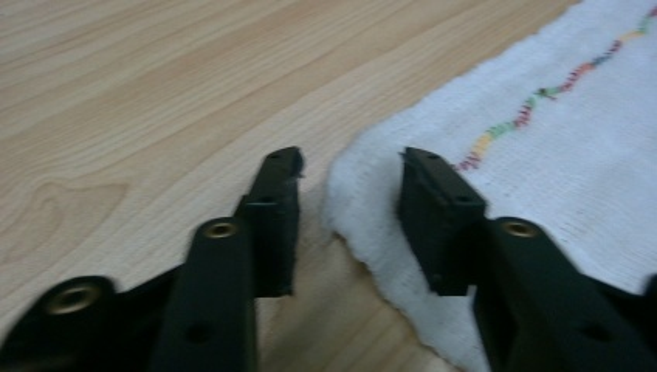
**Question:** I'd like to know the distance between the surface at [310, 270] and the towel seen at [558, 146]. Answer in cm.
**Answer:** 10 centimetres

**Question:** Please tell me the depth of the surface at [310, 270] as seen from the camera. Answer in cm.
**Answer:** 10 centimetres

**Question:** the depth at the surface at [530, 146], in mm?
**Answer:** 125 millimetres

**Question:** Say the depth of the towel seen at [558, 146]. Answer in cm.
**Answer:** 13 centimetres

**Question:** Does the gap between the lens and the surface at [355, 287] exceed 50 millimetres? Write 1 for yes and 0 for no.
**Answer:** 1

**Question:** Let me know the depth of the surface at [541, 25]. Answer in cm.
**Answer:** 16 centimetres

